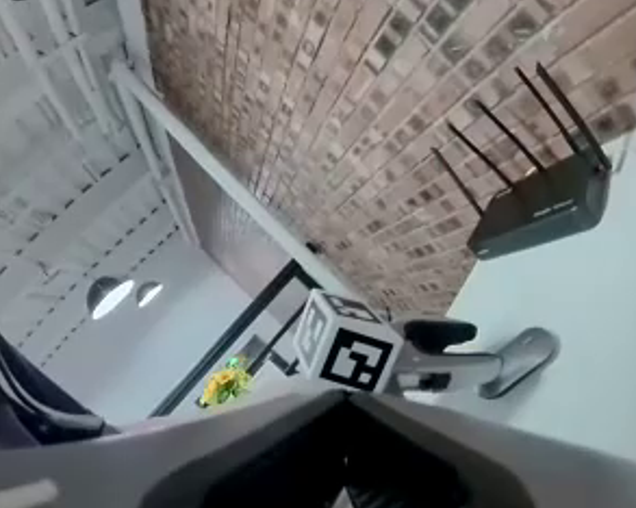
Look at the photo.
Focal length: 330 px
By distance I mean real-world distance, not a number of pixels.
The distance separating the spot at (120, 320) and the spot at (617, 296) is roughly 5498 millimeters.
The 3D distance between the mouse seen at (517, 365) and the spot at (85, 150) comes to 3377 millimeters.
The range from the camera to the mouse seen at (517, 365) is 306 millimeters.
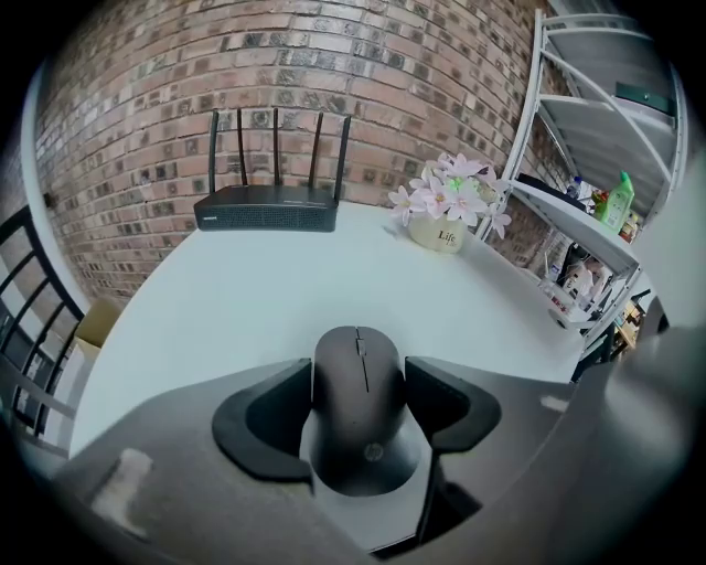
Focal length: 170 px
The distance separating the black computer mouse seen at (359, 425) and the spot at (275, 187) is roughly 408 millimeters.
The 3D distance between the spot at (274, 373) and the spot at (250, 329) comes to 45 millimeters.
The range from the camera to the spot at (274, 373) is 81 millimeters.
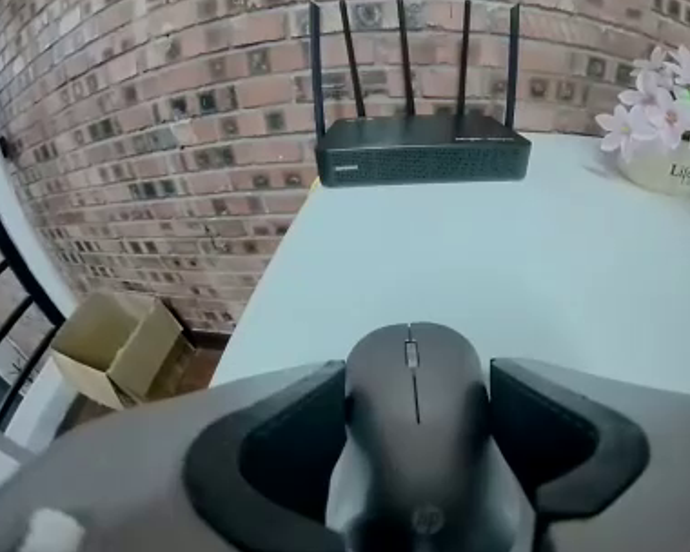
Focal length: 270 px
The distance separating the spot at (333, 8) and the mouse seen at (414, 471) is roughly 575 millimeters.
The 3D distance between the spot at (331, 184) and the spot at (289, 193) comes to 342 millimeters.
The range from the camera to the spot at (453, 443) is 99 millimeters.
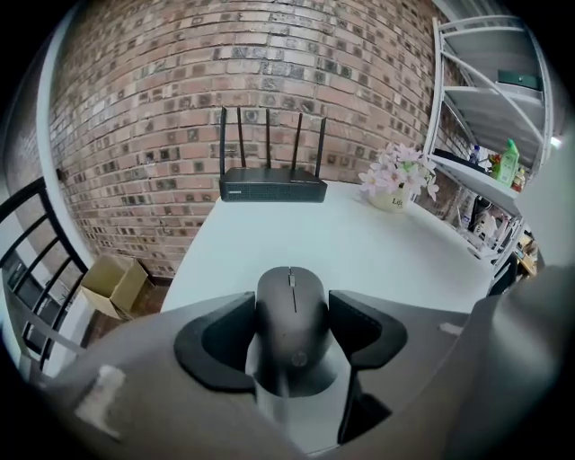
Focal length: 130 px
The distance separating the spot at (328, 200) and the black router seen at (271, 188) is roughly 156 millimeters.
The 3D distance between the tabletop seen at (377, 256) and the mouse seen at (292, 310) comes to 165 millimeters.
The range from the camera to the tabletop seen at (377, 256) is 183 millimeters.
